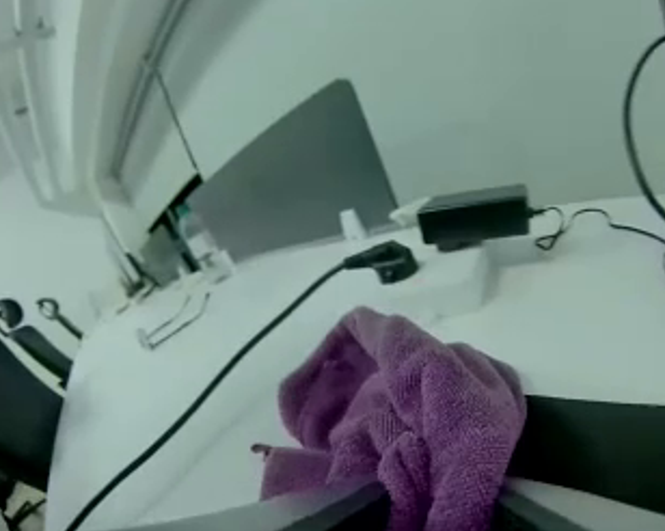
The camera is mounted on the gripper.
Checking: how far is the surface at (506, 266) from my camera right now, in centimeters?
Roughly 25.4cm from the viewpoint.
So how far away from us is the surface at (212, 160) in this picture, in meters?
About 1.438m from the camera.
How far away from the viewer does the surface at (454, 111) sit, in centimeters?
Somewhere near 62.7cm.
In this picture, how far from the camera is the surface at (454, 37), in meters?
Roughly 0.555m.
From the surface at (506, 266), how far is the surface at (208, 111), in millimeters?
That's roughly 1363mm.
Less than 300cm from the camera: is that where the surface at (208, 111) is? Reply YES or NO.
YES
